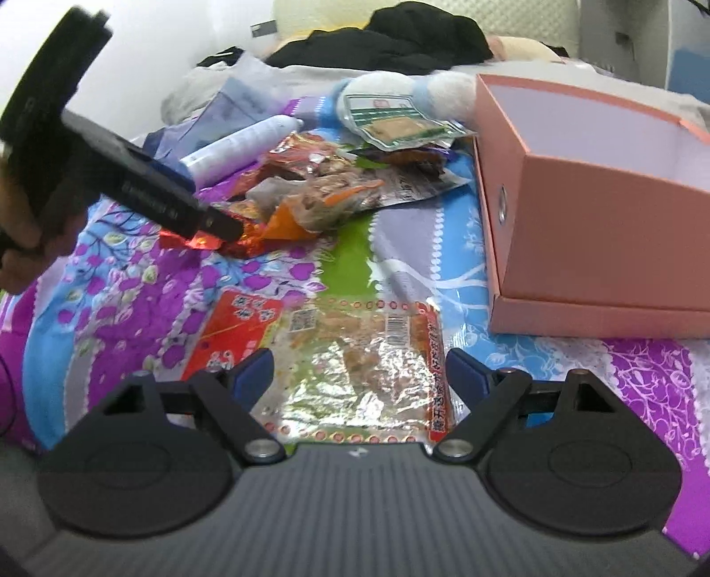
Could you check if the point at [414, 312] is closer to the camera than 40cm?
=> yes
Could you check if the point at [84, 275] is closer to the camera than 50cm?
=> yes
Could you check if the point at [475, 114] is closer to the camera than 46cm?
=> yes
